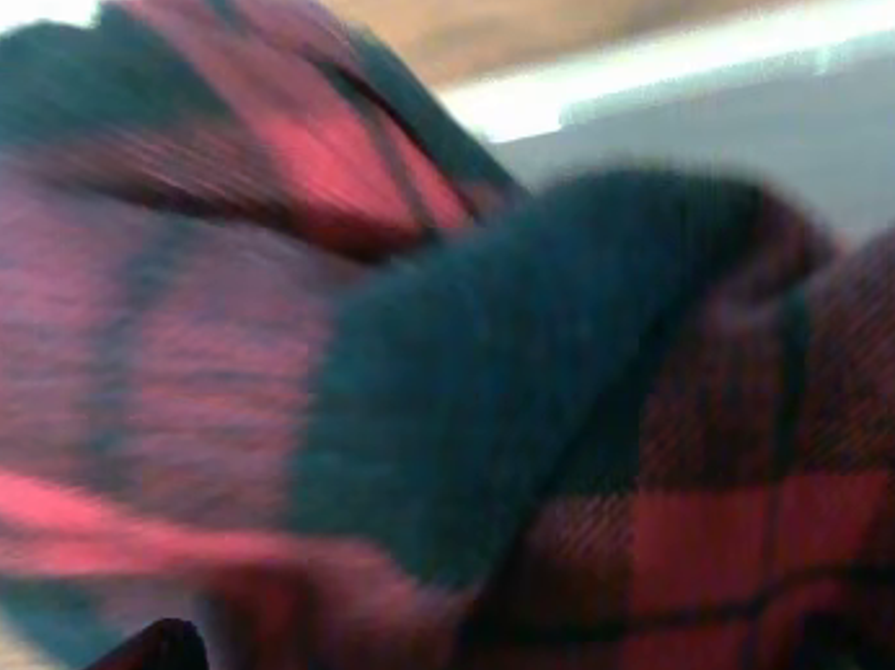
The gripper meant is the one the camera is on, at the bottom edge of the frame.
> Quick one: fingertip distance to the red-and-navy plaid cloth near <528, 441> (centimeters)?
3.3 centimeters
